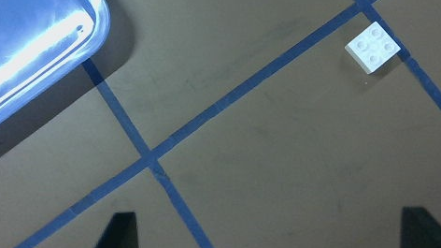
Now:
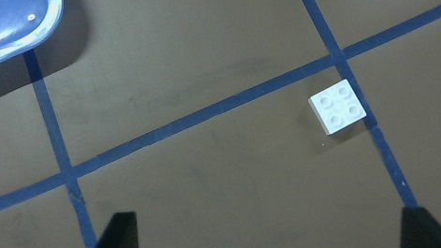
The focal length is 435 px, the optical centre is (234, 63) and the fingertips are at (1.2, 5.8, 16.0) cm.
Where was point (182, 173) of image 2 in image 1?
[248, 135]
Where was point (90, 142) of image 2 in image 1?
[160, 126]
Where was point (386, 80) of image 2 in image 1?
[410, 14]
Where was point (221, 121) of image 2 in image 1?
[272, 82]
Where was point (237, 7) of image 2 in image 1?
out of view
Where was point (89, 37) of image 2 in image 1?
[136, 35]
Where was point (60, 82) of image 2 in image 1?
[120, 80]
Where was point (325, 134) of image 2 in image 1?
[366, 74]
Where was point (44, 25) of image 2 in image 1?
[99, 32]
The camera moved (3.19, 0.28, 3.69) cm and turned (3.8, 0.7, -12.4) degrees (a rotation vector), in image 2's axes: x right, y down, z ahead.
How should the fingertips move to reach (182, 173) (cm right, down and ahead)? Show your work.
In image 1: (248, 135)
Lens distortion: small
Corrected for the turn = (248, 135) rotated by (-3.8, -0.7, 12.4) degrees = (224, 166)
Parallax in x = 224 − 182 = 42 px
Pixels from centre = 224 − 234 = -10 px
Depth = (focal length × move right − pixels from centre × move ahead) / parallax = (435 × 3.19 − (-10) × 3.69) / 42 = (1387.65 − (-36.9)) / 42 = 1424.55 / 42 = 33.9 cm
Right of the camera = (x − centre x) × depth / focal length = (182 − 234) × 33.9 / 435 = -4.1 cm
Down from the camera = (y − centre y) × depth / focal length = (173 − 63) × 33.9 / 435 = 8.6 cm
Offset = (right, down, depth) − fingertips = (-4.1, 8.6, 33.9) − (1.2, 5.8, 16.0) = (-5.3, 2.8, 17.9) cm
Is that point where the fingertips would close? no
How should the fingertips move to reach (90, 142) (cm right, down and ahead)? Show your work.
In image 1: (160, 126)
Lens distortion: small
Corrected for the turn = (160, 126) rotated by (-3.8, -0.7, 12.4) degrees = (139, 137)
Parallax in x = 139 − 90 = 49 px
Pixels from centre = 139 − 234 = -95 px
Depth = (focal length × move right − pixels from centre × move ahead) / parallax = (435 × 3.19 − (-95) × 3.69) / 49 = (1387.65 − (-350.55)) / 49 = 1738.2 / 49 = 35.5 cm
Right of the camera = (x − centre x) × depth / focal length = (90 − 234) × 35.5 / 435 = -11.8 cm
Down from the camera = (y − centre y) × depth / focal length = (142 − 63) × 35.5 / 435 = 6.4 cm
Offset = (right, down, depth) − fingertips = (-11.8, 6.4, 35.5) − (1.2, 5.8, 16.0) = (-13.0, 0.6, 19.5) cm
Is that point where the fingertips would close? no
